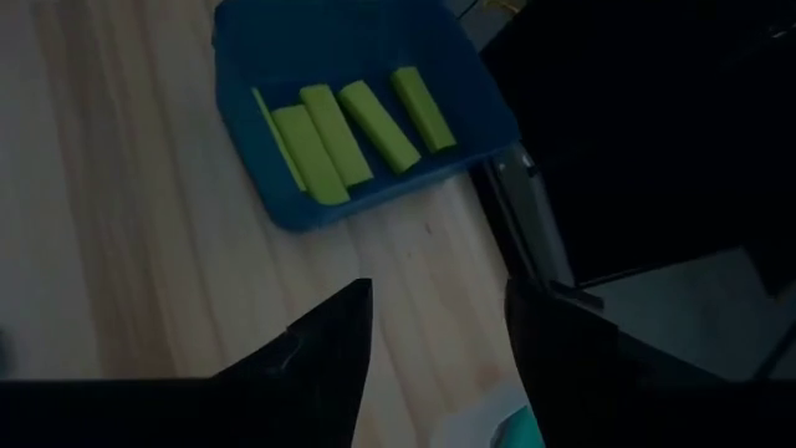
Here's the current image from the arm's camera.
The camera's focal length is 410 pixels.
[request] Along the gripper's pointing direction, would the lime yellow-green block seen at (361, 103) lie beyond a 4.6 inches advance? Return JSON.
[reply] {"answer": true}
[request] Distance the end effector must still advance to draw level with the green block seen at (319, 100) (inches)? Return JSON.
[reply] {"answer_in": 8}
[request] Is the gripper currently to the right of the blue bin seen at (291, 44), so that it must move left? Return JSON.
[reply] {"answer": true}
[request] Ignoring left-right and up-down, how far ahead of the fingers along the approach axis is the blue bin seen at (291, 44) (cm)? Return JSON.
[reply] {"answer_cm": 18}
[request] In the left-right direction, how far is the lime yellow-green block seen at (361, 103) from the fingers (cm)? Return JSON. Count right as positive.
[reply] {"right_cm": -4}
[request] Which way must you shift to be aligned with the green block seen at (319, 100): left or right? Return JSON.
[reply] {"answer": "left"}
